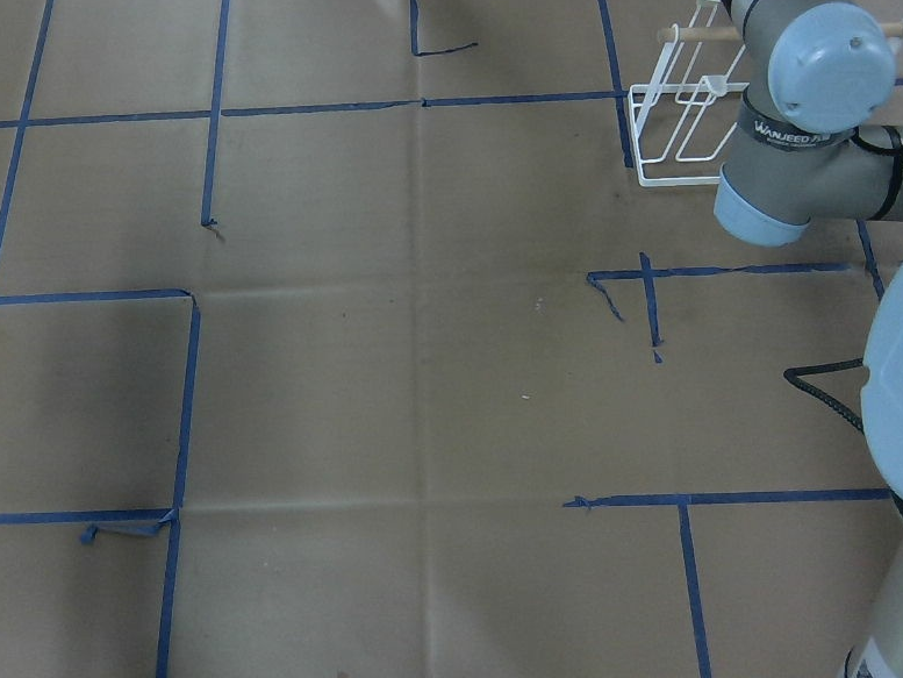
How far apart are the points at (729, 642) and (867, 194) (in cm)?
40.4
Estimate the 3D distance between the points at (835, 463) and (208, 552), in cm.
60.7
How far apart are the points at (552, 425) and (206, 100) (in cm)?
57.1
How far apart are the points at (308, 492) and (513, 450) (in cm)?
20.6
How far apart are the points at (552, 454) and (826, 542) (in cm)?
26.1
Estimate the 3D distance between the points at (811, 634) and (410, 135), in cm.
65.0
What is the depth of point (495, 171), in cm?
93.8
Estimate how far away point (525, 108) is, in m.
0.97
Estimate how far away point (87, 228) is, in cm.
93.9
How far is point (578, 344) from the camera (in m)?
0.85
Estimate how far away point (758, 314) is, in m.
0.85
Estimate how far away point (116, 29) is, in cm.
105.9
